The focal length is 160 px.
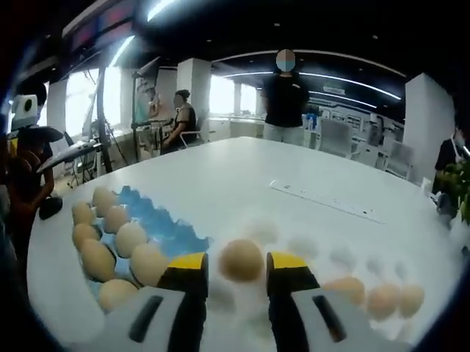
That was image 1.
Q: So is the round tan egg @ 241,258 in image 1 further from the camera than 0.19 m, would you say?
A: no
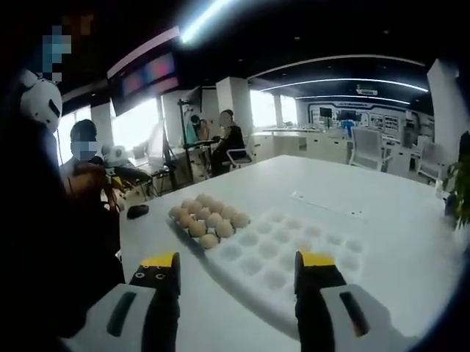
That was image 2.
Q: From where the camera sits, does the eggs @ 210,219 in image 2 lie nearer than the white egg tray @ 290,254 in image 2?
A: no
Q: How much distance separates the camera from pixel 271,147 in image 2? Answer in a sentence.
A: The distance from the camera to pixel 271,147 in image 2 comes out to 3.26 m.
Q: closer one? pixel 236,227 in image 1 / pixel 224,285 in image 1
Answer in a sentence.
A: Of pixel 236,227 in image 1 and pixel 224,285 in image 1, the one in front from the camera's view is pixel 224,285 in image 1.
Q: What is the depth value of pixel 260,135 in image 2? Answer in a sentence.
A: The distance from the camera to pixel 260,135 in image 2 comes out to 3.44 m.
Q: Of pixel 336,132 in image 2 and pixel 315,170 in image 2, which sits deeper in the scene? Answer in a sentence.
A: Between pixel 336,132 in image 2 and pixel 315,170 in image 2, the object deeper in the scene is pixel 336,132 in image 2.
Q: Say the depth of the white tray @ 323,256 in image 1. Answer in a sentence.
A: The range from the camera to the white tray @ 323,256 in image 1 is 0.14 m.
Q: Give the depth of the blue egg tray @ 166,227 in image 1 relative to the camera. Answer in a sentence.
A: The scene depth at the blue egg tray @ 166,227 in image 1 is 0.18 m.
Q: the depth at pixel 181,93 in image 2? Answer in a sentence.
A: The camera is separated from pixel 181,93 in image 2 by 4.15 m.
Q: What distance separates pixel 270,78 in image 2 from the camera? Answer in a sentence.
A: The distance from the camera to pixel 270,78 in image 2 comes out to 4.15 m.
